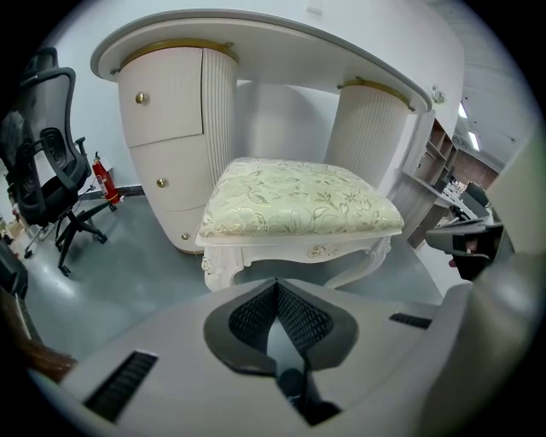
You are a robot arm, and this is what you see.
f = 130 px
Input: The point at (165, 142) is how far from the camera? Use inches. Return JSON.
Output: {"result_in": 9.3}
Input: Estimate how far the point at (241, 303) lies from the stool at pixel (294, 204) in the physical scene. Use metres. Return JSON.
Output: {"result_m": 0.118}
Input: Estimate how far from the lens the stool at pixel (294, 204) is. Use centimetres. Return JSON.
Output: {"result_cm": 15.4}
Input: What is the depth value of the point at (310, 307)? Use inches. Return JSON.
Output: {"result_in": 2.7}
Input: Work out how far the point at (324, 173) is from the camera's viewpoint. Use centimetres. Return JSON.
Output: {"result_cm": 24.9}
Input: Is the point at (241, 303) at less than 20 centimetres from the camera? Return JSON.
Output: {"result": true}
